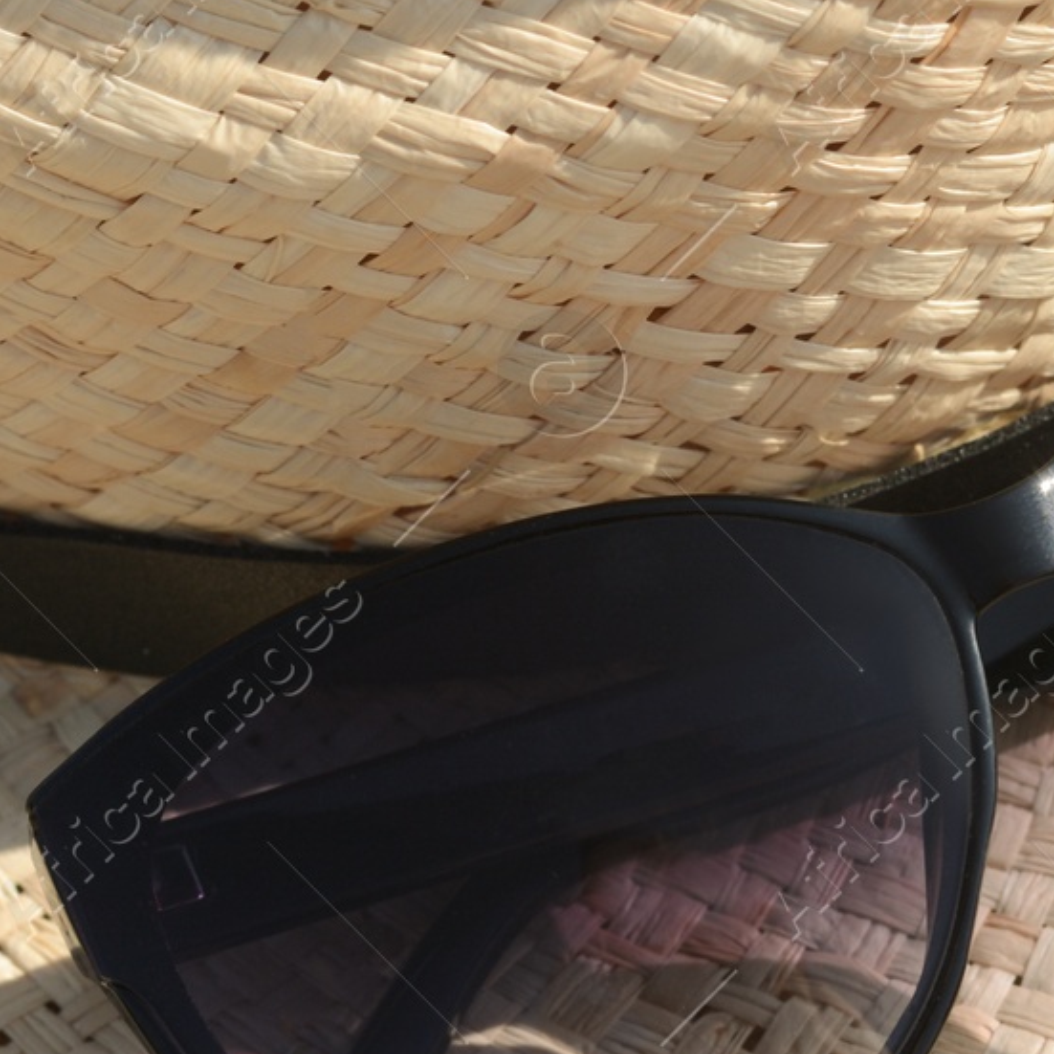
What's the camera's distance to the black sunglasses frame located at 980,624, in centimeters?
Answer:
22.4 cm
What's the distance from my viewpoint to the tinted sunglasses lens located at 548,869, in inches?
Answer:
8.1 in
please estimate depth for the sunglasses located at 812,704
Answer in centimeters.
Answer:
20.9 cm
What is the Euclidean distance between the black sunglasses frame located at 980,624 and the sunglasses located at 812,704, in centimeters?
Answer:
2.0 cm
